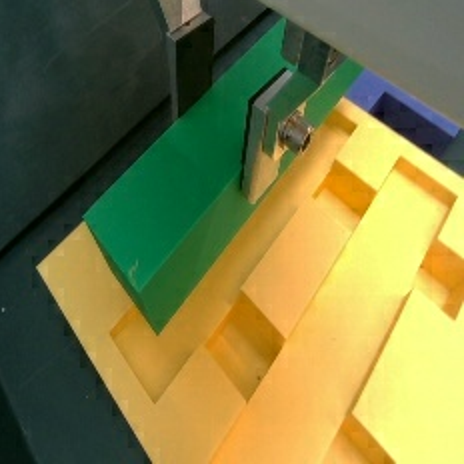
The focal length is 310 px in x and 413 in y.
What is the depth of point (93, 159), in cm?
28.9
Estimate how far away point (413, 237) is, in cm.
20.3
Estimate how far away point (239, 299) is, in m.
0.191
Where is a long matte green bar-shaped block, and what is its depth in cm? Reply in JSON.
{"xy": [167, 221], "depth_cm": 12.3}
